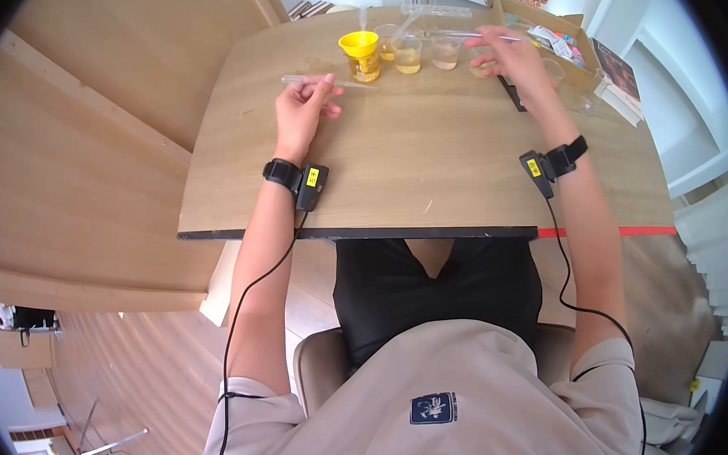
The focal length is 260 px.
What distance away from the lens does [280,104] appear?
0.346 metres

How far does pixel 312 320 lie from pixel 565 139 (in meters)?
1.110

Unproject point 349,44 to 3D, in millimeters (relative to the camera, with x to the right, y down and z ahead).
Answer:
(-21, -309, 363)

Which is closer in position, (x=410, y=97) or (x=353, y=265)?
(x=410, y=97)

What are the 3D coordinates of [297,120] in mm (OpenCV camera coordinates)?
(-94, -155, 348)

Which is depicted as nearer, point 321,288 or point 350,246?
point 350,246

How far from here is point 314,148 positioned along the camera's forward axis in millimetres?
426

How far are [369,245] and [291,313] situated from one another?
68.5 cm

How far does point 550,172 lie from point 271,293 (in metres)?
0.422

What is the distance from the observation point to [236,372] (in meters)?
0.251

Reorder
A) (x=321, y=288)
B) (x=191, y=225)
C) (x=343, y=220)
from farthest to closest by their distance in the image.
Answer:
1. (x=321, y=288)
2. (x=191, y=225)
3. (x=343, y=220)

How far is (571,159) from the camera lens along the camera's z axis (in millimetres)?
246

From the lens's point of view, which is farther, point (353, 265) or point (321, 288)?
point (321, 288)

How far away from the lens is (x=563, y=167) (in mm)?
258

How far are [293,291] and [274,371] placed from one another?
0.861 metres

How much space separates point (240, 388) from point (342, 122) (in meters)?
0.428

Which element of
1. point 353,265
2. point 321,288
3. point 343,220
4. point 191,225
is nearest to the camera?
point 343,220

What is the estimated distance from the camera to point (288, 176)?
357 mm

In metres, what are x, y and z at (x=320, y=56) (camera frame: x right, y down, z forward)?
(-0.088, -0.372, 0.475)

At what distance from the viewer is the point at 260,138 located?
1.464 ft

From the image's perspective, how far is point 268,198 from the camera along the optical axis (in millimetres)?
348

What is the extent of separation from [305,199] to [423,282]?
32.7 centimetres

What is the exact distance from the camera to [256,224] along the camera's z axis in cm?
34.5
